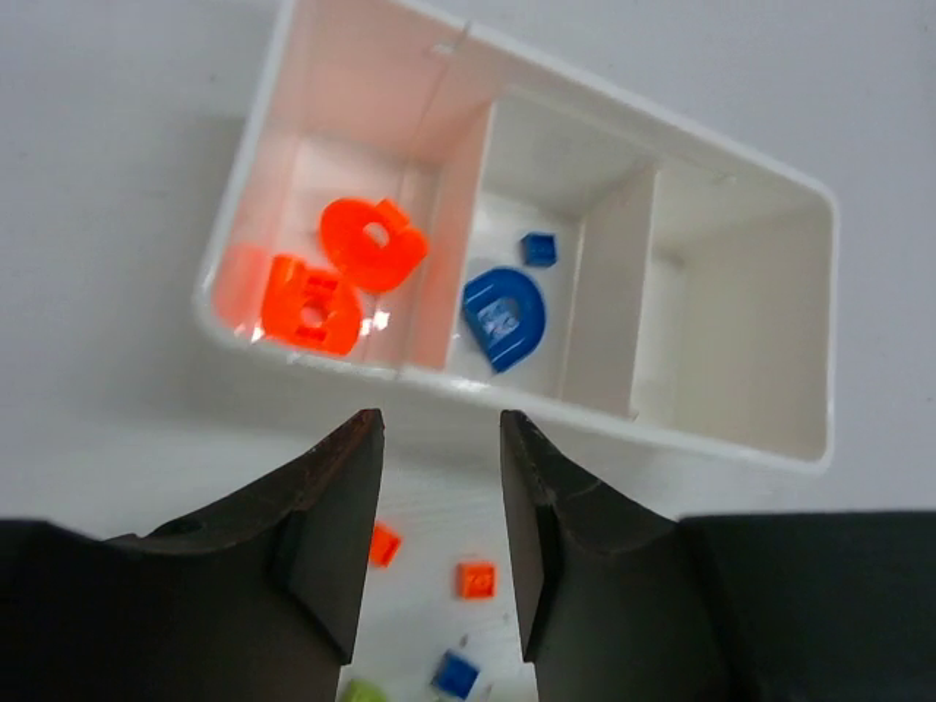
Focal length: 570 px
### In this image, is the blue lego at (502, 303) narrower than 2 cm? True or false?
false

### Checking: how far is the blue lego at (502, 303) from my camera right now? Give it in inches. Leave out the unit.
11.2

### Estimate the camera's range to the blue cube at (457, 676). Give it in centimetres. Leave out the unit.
26.3

